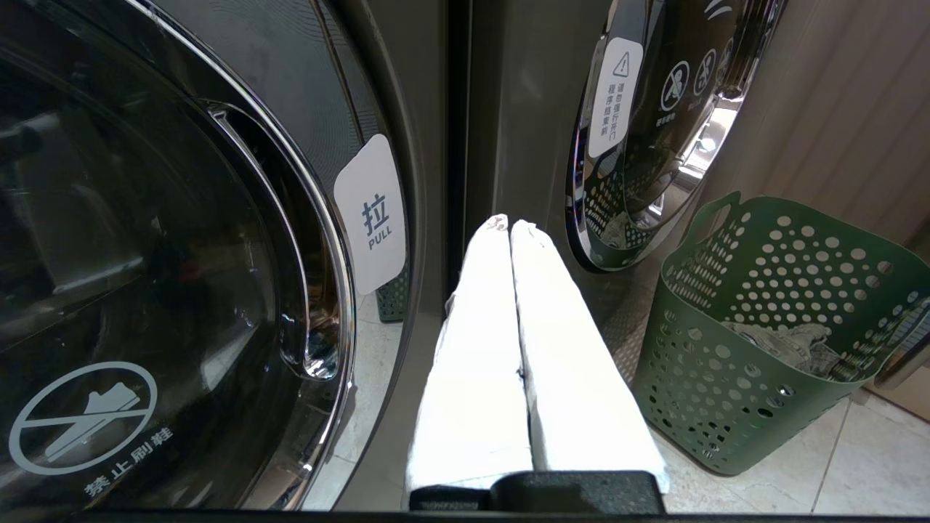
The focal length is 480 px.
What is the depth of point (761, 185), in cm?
129.4
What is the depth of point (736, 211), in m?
0.792
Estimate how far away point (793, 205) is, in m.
0.806
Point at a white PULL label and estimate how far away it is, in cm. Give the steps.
Location: (621, 62)
Opposite edges: (602, 153), (626, 40)
Apparent size = sqrt((626 - 602)^2 + (153 - 40)^2) = 116 px
Physical size ≈ 9.6 cm
Distance from the camera = focal length * physical size / apparent size = 480 * 9.6 / 116 = 39.7 cm
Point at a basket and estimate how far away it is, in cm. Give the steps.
Location: (789, 269)
Opposite edges: (681, 447), (840, 220)
Apparent size = sqrt((840 - 681)^2 + (447 - 220)^2) = 277 px
Physical size ≈ 45.6 cm
Distance from the camera = focal length * physical size / apparent size = 480 * 45.6 / 277 = 79.0 cm
